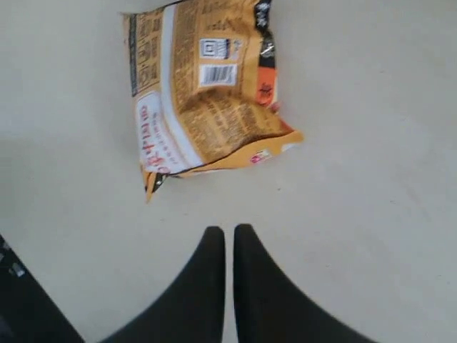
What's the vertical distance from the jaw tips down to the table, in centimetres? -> 17.5 cm.
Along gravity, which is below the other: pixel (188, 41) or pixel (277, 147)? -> Pixel (277, 147).
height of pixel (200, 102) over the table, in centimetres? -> 5.3 cm.
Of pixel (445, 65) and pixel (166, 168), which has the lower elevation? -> Pixel (445, 65).
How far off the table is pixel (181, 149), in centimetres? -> 5.0 cm.
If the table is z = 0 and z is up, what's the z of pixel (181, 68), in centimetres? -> 6.2 cm.
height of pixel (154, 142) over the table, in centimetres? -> 5.3 cm.
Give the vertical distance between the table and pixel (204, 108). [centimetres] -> 5.5 cm.
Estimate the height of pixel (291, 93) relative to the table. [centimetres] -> 0.0 cm.
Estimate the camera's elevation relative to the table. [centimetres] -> 28.8 cm.
